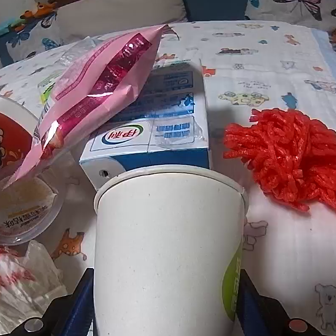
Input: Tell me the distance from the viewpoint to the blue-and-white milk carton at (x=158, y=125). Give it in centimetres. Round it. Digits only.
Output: 13
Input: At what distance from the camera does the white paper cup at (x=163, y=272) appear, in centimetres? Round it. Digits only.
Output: 8
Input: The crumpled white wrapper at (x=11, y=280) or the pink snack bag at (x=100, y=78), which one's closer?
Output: crumpled white wrapper
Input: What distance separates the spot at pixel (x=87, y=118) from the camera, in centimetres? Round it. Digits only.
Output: 13
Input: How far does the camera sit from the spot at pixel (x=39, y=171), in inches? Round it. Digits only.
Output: 5
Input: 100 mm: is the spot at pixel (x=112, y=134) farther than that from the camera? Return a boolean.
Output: true
